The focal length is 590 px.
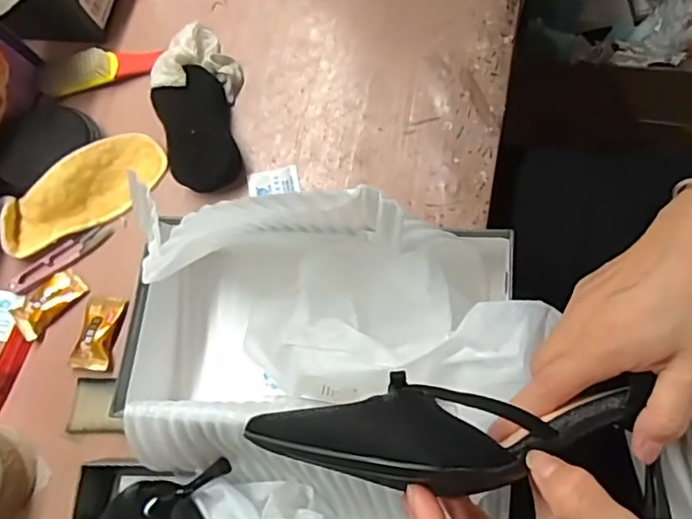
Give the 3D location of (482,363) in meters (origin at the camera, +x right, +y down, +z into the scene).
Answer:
(0.089, 0.066, 0.383)

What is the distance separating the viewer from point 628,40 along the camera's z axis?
883mm

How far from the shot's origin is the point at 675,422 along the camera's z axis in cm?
29.1

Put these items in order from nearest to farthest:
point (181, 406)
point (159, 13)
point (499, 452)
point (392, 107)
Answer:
1. point (499, 452)
2. point (181, 406)
3. point (392, 107)
4. point (159, 13)

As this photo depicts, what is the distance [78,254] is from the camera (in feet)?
2.001

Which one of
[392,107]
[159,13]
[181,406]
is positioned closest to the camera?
[181,406]

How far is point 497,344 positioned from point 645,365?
101 mm

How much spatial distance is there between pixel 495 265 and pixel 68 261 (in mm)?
406

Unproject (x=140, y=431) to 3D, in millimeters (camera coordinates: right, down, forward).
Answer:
(-147, 124, 474)

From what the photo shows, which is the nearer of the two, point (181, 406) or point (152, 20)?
point (181, 406)

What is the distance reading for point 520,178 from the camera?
0.590m

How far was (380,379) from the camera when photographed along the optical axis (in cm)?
41.2

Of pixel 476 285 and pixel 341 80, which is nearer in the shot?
pixel 476 285

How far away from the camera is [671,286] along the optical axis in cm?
28.5

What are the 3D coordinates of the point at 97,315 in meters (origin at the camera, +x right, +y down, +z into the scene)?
(-0.224, 0.048, 0.586)

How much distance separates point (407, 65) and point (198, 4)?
0.243 metres

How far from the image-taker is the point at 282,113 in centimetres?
60.8

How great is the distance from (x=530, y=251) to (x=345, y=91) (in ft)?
0.842

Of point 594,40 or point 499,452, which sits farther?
point 594,40

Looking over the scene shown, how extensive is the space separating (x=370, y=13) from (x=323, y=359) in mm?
383

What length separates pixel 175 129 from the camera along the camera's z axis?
58.5cm

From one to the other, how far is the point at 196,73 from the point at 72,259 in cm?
21.5

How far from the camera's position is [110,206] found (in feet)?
2.019
